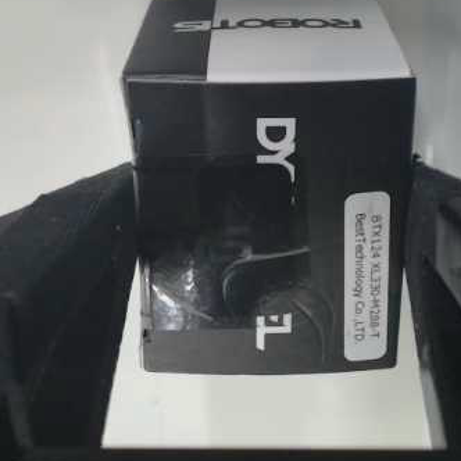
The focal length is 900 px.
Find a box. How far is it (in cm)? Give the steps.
Location: (270, 102)
Edge pixels: (136, 187), (409, 181)
Size in the image = √((409 − 136)² + (187 − 181)²) = 273 px
Real size ≈ 4.3 cm
Distance from the camera = focal length × real size ÷ size in the image = 900 × 4.3 ÷ 273 = 14.2 cm
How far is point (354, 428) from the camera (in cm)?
23.9
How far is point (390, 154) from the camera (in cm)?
14.1
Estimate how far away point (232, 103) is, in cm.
13.8
